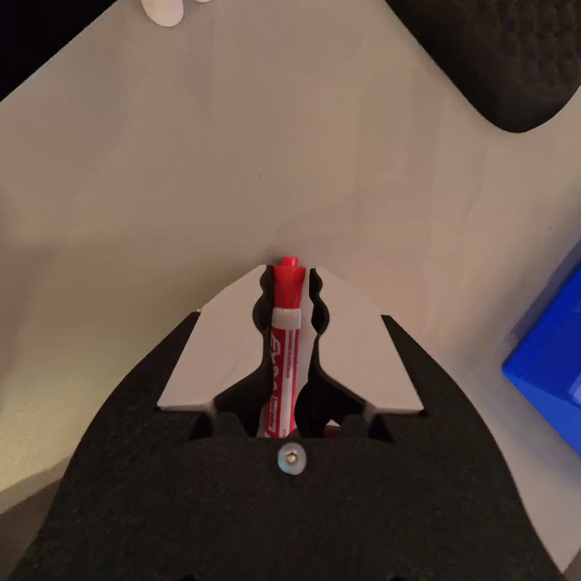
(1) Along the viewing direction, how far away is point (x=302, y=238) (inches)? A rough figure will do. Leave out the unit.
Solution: 6
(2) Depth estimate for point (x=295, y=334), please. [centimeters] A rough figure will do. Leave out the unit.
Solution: 14
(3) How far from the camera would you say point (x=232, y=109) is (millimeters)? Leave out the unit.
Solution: 131
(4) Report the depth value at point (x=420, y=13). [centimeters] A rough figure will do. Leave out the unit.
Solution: 14
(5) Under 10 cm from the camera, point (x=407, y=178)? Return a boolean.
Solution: False
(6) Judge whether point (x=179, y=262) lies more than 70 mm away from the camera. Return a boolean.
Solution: True
